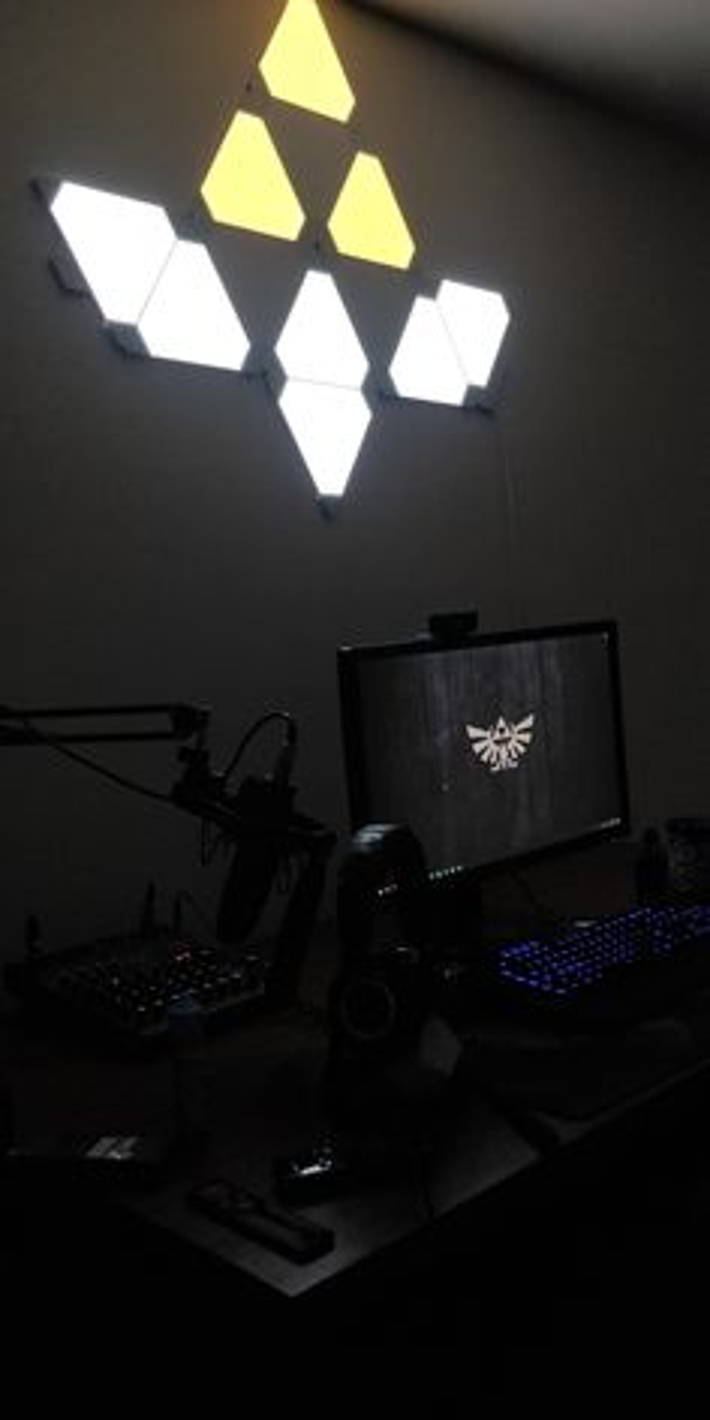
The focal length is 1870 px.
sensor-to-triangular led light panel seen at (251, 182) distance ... 10 feet
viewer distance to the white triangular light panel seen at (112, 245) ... 9 feet
